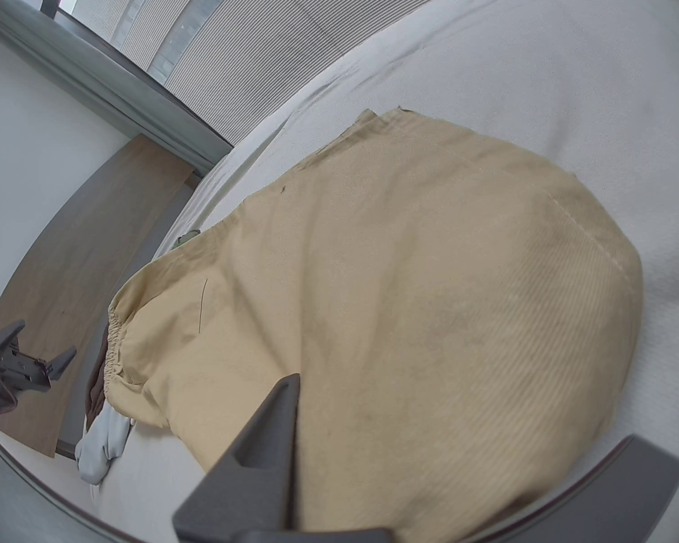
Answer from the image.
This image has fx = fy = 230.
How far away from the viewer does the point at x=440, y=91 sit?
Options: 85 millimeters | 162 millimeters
162 millimeters
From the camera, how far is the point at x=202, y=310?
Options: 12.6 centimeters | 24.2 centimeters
24.2 centimeters
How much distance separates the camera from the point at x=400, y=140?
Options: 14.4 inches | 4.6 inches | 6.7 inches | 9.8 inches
6.7 inches
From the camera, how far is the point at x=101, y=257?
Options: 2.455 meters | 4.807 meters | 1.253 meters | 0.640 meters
0.640 meters
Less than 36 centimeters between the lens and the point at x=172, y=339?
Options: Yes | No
Yes
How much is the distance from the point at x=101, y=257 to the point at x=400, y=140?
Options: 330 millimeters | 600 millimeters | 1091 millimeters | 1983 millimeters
1091 millimeters
